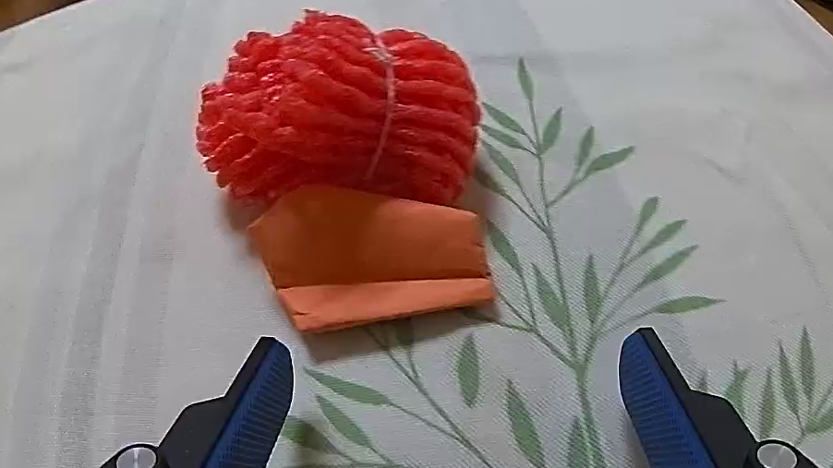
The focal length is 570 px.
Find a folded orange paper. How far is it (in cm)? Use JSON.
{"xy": [377, 259], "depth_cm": 13.9}
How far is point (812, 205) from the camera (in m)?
0.16
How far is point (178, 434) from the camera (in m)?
0.08
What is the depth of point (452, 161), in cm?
14.8
